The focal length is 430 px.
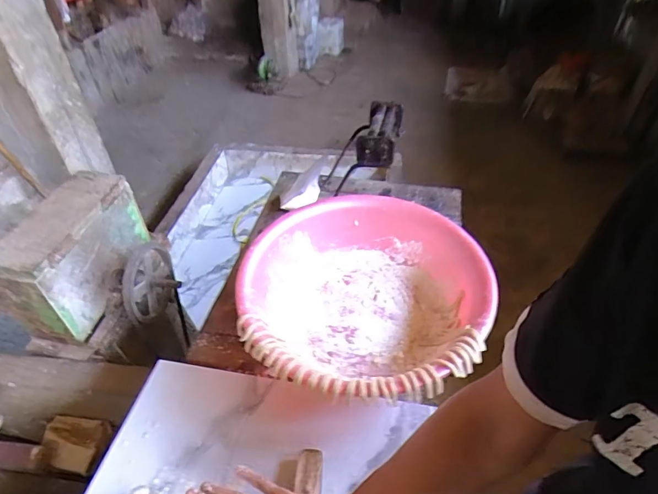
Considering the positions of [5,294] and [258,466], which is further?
[5,294]

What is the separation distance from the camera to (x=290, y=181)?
1.182 metres

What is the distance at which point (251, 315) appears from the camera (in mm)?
664

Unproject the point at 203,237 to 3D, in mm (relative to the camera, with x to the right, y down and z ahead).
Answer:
(-660, -48, 2241)

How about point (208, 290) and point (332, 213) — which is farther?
point (208, 290)

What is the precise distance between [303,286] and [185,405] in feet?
0.955

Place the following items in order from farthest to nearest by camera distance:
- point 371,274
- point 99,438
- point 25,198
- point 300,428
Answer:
point 25,198, point 99,438, point 371,274, point 300,428

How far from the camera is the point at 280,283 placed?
788mm

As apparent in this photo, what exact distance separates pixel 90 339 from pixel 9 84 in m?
1.084

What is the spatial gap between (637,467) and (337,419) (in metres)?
0.417

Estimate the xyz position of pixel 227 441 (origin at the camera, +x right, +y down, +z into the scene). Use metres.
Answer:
(-0.152, 0.291, 0.636)

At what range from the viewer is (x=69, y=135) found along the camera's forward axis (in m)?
1.715

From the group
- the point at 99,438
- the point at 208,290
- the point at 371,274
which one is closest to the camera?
the point at 371,274

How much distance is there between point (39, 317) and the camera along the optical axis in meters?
0.920

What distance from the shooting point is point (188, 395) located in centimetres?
68.7

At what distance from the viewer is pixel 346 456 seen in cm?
60.7

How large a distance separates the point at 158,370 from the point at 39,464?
518 mm

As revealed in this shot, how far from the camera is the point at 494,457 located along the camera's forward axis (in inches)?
13.82

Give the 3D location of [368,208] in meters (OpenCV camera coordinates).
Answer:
(0.080, -0.079, 0.867)

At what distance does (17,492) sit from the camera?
3.134 feet

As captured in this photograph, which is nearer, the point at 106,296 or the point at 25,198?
the point at 106,296

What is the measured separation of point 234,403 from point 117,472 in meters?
0.181

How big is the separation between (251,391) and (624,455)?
519 mm
